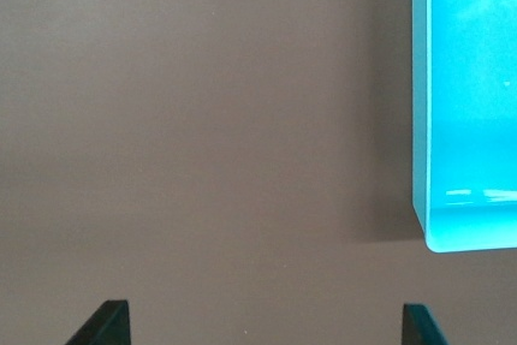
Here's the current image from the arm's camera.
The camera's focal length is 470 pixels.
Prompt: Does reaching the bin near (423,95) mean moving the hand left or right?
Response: That's right.

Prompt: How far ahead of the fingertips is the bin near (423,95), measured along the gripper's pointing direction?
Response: 13.2 in along the approach axis.

